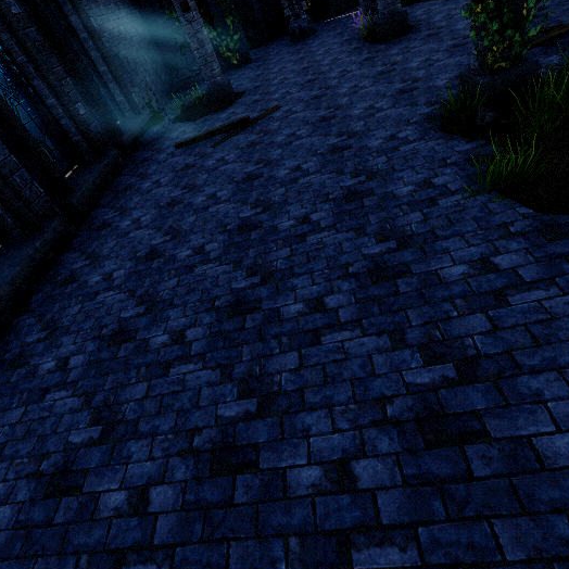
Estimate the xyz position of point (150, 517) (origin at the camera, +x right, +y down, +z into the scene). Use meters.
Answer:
(-0.95, 1.63, 2.46)

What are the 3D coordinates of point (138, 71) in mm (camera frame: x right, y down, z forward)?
(-4782, -6980, 10874)

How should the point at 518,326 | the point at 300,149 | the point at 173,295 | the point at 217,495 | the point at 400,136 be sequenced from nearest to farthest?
the point at 217,495, the point at 518,326, the point at 173,295, the point at 400,136, the point at 300,149

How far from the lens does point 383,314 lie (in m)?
3.08

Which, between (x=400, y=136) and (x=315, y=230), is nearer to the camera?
(x=315, y=230)

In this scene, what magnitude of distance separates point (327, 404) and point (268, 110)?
752 centimetres

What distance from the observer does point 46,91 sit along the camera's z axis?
658cm

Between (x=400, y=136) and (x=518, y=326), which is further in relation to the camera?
(x=400, y=136)

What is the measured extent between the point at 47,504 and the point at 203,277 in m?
2.55

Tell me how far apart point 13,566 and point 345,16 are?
17.6 meters

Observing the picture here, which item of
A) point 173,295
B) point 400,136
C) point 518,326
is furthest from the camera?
point 400,136

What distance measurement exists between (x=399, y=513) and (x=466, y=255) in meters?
2.21

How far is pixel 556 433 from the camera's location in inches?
84.0

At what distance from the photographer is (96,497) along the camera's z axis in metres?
2.67

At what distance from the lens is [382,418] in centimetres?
247

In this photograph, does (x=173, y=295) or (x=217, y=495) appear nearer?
(x=217, y=495)

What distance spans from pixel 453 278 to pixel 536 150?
6.89ft

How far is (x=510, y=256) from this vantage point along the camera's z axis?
310 cm

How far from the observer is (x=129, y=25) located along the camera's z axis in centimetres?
1104

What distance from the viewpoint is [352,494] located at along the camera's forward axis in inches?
87.0

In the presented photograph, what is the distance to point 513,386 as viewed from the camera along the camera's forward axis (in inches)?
93.6

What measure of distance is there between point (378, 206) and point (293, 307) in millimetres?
1716

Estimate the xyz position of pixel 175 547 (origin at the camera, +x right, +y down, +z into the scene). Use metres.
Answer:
(-0.71, 1.70, 2.28)
